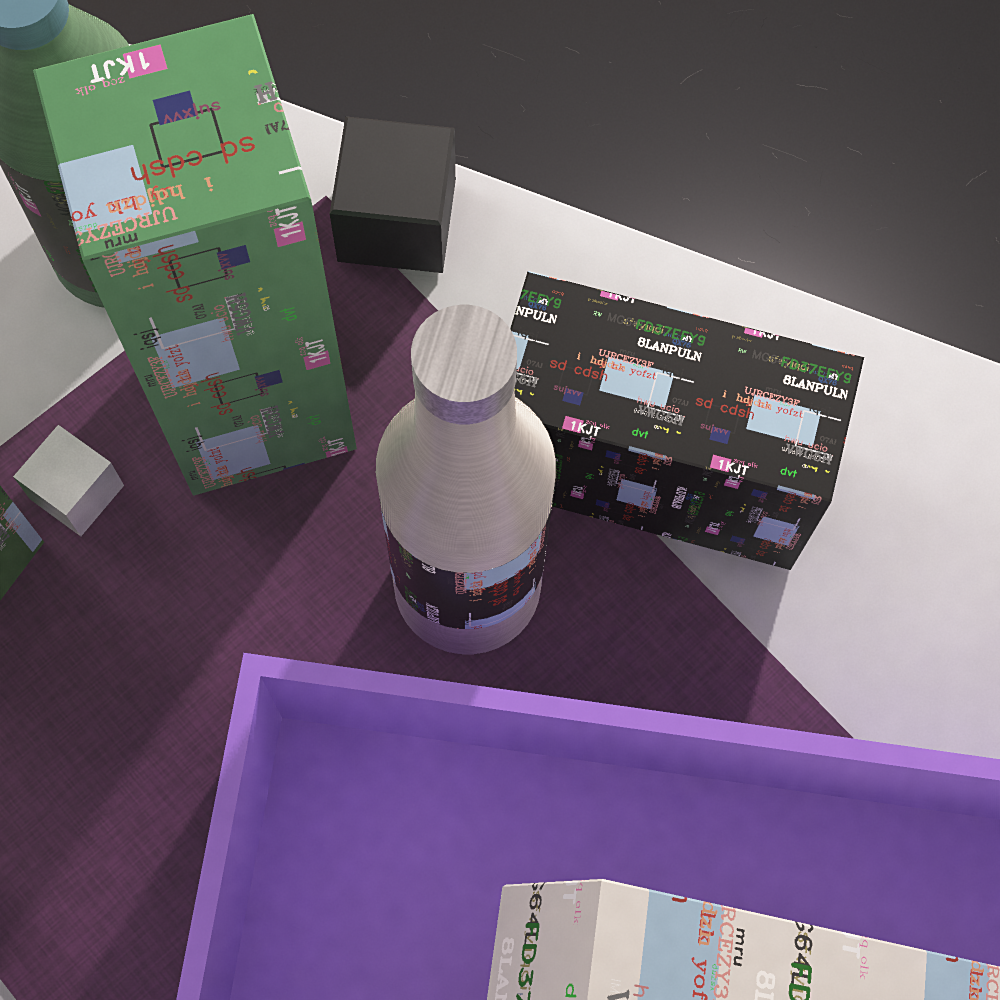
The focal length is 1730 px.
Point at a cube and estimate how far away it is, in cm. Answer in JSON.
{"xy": [69, 480], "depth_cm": 68.8}
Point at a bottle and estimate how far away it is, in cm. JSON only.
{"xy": [466, 487], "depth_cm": 53.9}
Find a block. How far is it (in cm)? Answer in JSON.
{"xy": [393, 194], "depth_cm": 71.1}
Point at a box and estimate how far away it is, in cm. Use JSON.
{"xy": [683, 418], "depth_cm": 63.6}
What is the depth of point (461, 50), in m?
1.56
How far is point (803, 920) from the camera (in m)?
0.66
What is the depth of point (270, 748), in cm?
66.4
